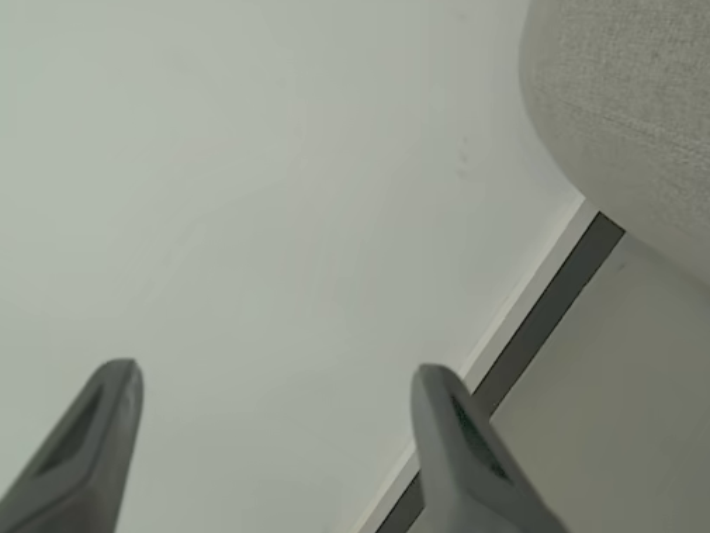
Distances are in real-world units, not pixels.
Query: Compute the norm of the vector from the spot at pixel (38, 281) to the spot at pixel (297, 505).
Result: 411 mm
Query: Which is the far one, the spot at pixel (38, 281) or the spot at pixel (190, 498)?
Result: The spot at pixel (190, 498)
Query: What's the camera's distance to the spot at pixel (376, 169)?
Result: 678 mm
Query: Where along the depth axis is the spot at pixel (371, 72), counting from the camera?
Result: 641 mm
